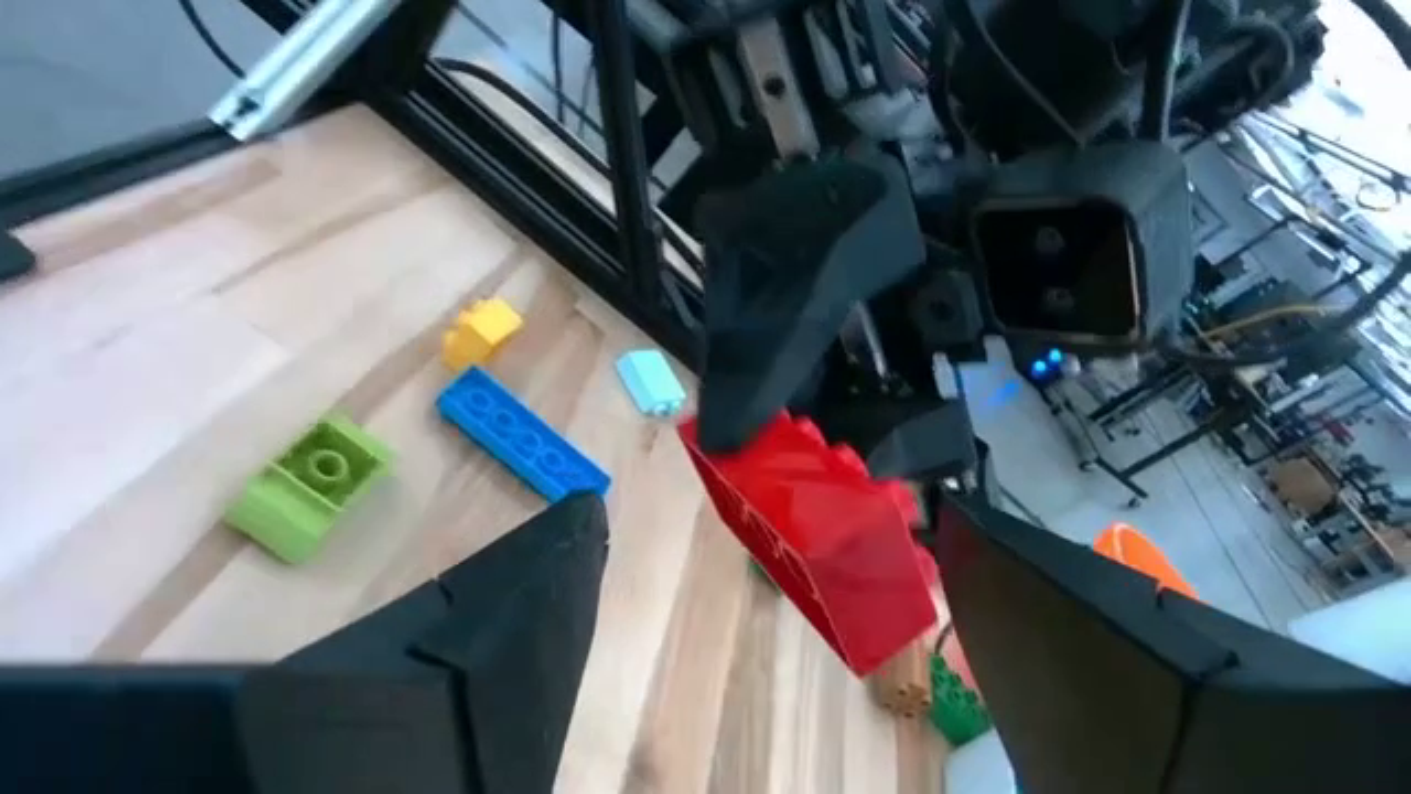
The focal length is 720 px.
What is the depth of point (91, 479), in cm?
24.1
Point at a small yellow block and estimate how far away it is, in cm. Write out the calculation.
Pixel: (488, 323)
Edges: (445, 361), (507, 304)
Span in the image = sqrt((507 - 445)^2 + (361 - 304)^2) = 84 px
Actual span: about 4.4 cm
Depth = focal length * actual span / span in the image = 720 * 4.4 / 84 = 37.7 cm
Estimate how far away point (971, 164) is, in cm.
21.4
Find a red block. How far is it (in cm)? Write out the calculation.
Pixel: (821, 519)
Edges: (758, 437), (922, 631)
Span in the image = sqrt((922 - 758)^2 + (631 - 437)^2) = 254 px
Actual span: about 4.8 cm
Depth = focal length * actual span / span in the image = 720 * 4.8 / 254 = 13.6 cm
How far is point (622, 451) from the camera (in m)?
0.431
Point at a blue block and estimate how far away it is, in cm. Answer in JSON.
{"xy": [477, 406], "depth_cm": 35.7}
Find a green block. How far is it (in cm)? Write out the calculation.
Pixel: (296, 497)
Edges: (260, 542), (358, 429)
Span in the image = sqrt((358 - 260)^2 + (542 - 429)^2) = 150 px
Actual span: about 5.5 cm
Depth = focal length * actual span / span in the image = 720 * 5.5 / 150 = 26.4 cm
